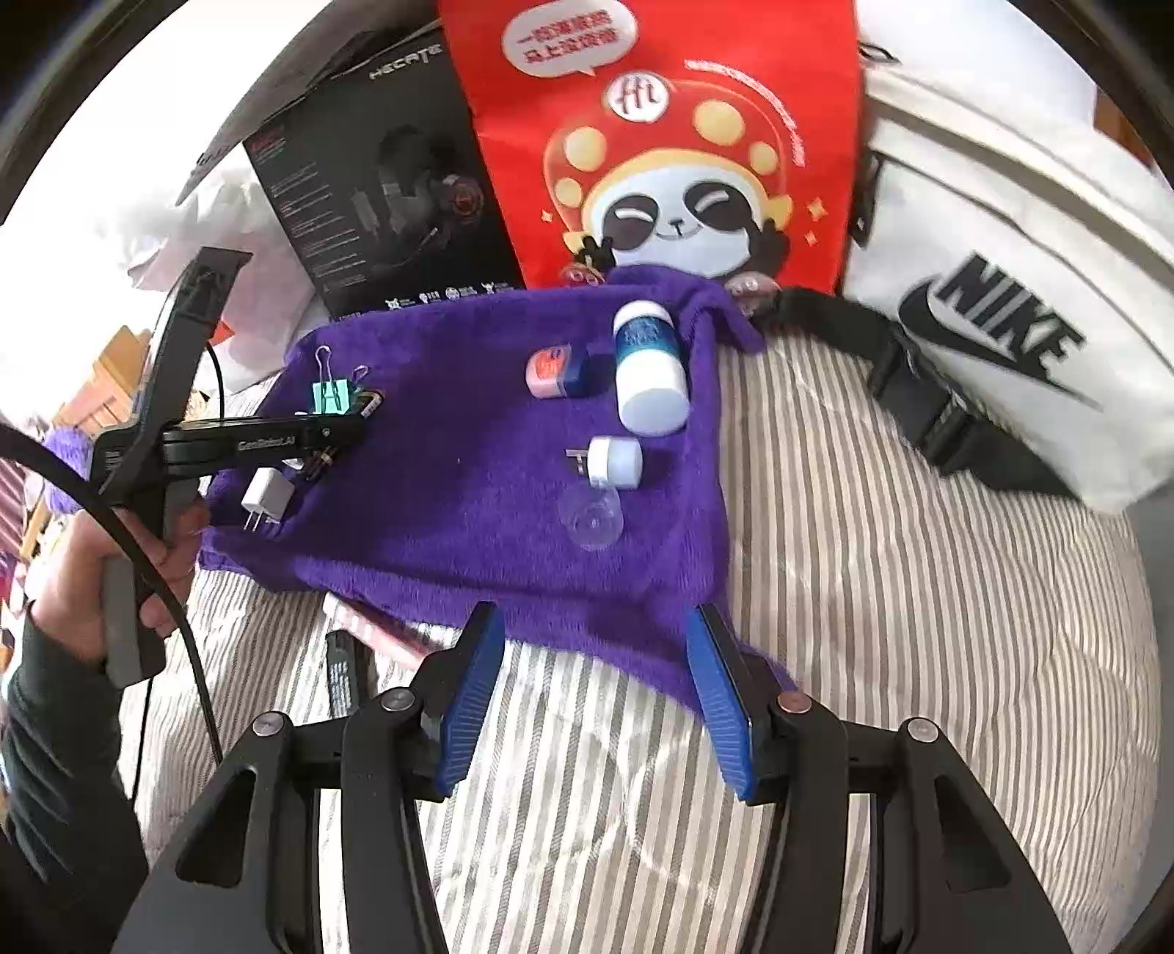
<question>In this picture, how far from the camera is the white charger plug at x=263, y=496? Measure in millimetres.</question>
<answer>Close to 234 millimetres.</answer>
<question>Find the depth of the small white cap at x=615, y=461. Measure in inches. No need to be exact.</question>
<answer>8 inches or so.</answer>
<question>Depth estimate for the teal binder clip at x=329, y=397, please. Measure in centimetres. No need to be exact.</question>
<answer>The teal binder clip at x=329, y=397 sits about 29 centimetres away.</answer>
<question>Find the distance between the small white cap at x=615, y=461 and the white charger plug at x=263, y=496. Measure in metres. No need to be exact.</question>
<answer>Just about 0.23 metres.</answer>
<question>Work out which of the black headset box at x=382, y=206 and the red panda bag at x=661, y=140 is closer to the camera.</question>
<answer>The red panda bag is closest.</answer>
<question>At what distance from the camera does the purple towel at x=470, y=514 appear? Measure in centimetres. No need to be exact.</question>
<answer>23 centimetres or so.</answer>
